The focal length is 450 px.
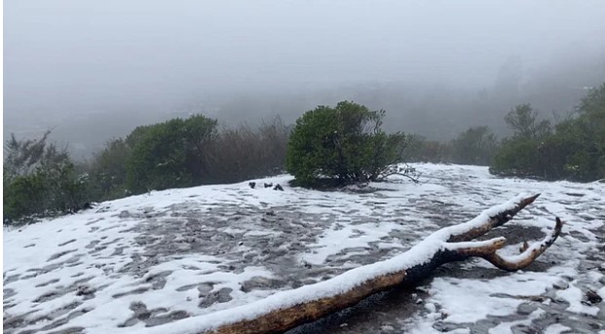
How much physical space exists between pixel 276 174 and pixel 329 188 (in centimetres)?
729

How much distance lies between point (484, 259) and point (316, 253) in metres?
1.87

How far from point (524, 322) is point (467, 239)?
79.2 inches

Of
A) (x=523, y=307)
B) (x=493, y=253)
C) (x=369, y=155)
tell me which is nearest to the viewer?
(x=523, y=307)

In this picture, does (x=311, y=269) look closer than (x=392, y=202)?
Yes

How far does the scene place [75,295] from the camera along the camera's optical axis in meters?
4.26

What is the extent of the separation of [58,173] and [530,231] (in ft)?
29.1

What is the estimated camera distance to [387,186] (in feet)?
35.8

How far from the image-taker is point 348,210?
25.8 ft

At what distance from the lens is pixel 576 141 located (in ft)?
54.2

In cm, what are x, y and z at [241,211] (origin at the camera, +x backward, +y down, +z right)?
(-773, 77, -105)

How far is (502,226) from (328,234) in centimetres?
264

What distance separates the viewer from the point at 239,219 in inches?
281

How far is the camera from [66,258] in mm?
5574

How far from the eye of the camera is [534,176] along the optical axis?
16281 mm

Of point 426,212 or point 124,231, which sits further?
point 426,212

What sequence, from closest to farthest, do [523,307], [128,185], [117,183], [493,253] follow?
[523,307] → [493,253] → [128,185] → [117,183]

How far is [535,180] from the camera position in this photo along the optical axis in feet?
48.0

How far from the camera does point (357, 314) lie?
3.66 m

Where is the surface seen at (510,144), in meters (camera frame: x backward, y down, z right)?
(-20.23, -1.00, 9.28)

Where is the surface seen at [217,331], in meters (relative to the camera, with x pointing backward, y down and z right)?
(-2.93, 1.07, -0.55)

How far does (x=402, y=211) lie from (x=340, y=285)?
4.41 m

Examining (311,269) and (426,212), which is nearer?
(311,269)
